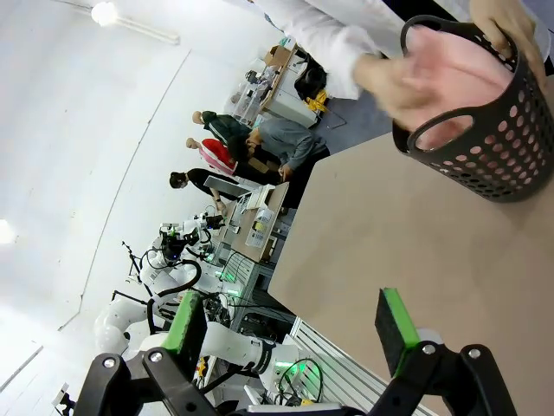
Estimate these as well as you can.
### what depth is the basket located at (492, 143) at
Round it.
About 28 cm

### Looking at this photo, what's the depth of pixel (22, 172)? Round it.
About 296 cm

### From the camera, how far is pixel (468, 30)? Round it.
About 35 cm

